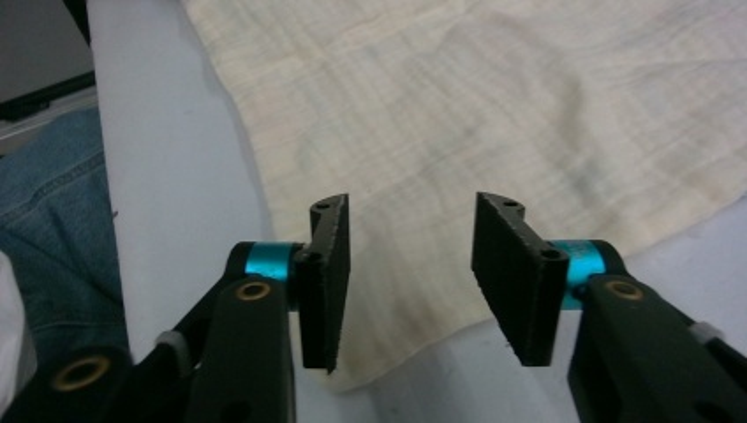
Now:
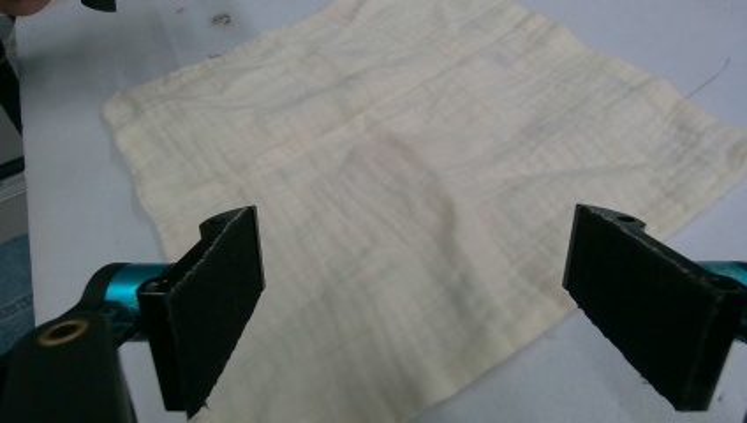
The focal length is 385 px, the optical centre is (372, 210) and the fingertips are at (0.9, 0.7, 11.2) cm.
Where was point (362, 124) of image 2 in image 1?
[462, 4]
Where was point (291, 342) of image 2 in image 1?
[389, 212]
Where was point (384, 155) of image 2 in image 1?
[492, 34]
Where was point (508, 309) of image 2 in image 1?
[646, 198]
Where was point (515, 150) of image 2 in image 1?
[650, 37]
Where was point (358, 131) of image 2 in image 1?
[458, 12]
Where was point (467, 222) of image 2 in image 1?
[597, 103]
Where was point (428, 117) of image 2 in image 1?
[541, 1]
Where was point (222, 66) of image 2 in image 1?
out of view
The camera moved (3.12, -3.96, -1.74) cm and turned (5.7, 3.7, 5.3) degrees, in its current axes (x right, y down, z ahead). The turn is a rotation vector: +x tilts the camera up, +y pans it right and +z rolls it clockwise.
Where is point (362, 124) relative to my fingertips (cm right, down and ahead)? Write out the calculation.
Match in image 1: (462, 4)
Lens distortion: small
With the camera's turn undone = (462, 4) rotated by (-5.7, -3.7, -5.3) degrees = (416, 47)
Disparity in y = 47 - 124 = -77 px
Pixels from centre = 47 - 210 = -163 px
Depth = (focal length * move down - pixels from centre * move ahead) / disparity = (385 * (-3.96) - (-163) * (-1.74)) / (-77) = (-1524.6 - 283.62) / (-77) = -1808.22 / (-77) = 23.5 cm
Right of the camera = (x - centre x) * depth / focal length = (362 - 372) * 23.5 / 385 = -0.6 cm
Down from the camera = (y - centre y) * depth / focal length = (124 - 210) * 23.5 / 385 = -5.2 cm
From the fingertips = (right, down, depth) - fingertips = (-0.6, -5.2, 23.5) - (0.9, 0.7, 11.2) = (-1.5, -5.9, 12.3) cm
Between the fingers? no
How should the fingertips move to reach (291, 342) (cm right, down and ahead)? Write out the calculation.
Match in image 1: (389, 212)
Lens distortion: small
With the camera's turn undone = (389, 212) rotated by (-5.7, -3.7, -5.3) degrees = (366, 250)
Disparity in y = 250 - 342 = -92 px
Pixels from centre = 250 - 210 = 40 px
Depth = (focal length * move down - pixels from centre * move ahead) / disparity = (385 * (-3.96) - 40 * (-1.74)) / (-92) = (-1524.6 - (-69.6)) / (-92) = -1455 / (-92) = 15.8 cm
Right of the camera = (x - centre x) * depth / focal length = (291 - 372) * 15.8 / 385 = -3.3 cm
Down from the camera = (y - centre y) * depth / focal length = (342 - 210) * 15.8 / 385 = 5.4 cm
From the fingertips = (right, down, depth) - fingertips = (-3.3, 5.4, 15.8) - (0.9, 0.7, 11.2) = (-4.2, 4.7, 4.6) cm
Between the fingers? no
